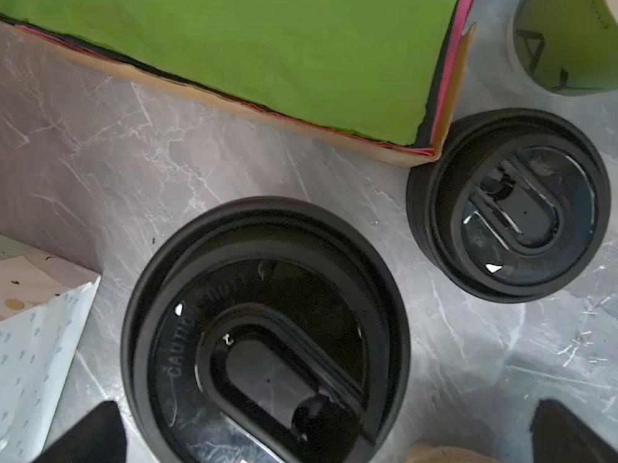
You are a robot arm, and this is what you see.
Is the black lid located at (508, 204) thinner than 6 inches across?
Yes.
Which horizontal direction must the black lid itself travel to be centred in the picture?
Left.
